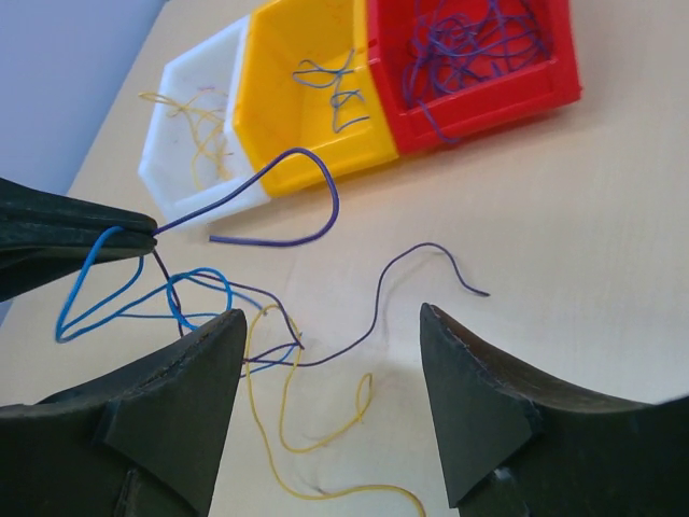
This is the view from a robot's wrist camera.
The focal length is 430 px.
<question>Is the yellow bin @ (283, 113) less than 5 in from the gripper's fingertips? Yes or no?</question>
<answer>No.</answer>
